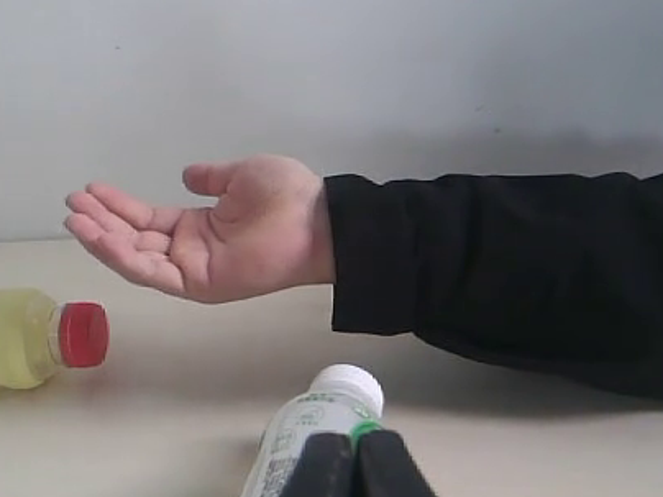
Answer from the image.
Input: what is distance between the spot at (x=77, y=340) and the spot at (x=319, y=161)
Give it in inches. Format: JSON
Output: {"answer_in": 10.7}
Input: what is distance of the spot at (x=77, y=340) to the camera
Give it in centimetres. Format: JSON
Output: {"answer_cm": 49.4}
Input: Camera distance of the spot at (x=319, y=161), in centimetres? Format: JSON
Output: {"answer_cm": 68.4}
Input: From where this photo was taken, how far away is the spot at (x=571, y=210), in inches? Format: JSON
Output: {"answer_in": 15.8}
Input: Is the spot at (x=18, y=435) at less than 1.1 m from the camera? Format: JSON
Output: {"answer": true}
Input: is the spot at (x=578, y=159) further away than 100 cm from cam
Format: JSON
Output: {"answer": false}
